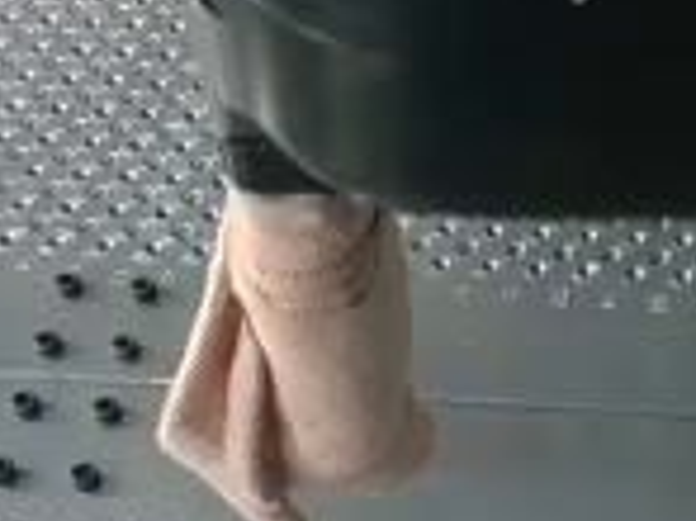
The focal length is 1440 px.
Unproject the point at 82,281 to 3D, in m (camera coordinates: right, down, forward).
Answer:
(-0.108, 0.009, 0.612)

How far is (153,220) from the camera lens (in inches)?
24.98

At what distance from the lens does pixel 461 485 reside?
1.731ft

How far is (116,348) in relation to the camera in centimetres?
58.6

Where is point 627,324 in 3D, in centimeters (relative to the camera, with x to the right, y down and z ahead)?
(11.2, 2.5, 57.2)

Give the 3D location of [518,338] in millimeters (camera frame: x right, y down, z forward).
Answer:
(68, 31, 572)

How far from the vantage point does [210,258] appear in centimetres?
61.4

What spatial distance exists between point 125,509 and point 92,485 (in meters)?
0.018

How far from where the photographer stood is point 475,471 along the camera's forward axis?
20.92 inches

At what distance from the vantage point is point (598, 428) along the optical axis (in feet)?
1.770

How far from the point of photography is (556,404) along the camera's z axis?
1.797 feet

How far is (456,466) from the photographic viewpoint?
0.533 meters

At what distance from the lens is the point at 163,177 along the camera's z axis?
0.653 m
